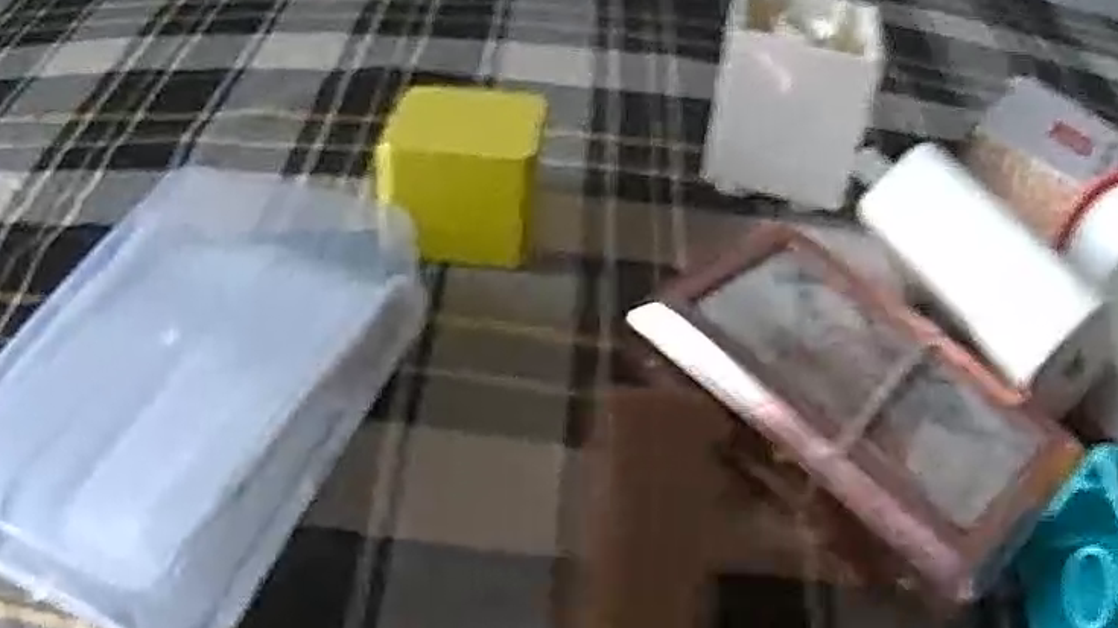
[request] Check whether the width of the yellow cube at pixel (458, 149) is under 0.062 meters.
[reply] Yes.
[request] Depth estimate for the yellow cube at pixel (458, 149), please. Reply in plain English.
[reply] The range from the camera to the yellow cube at pixel (458, 149) is 164 millimeters.
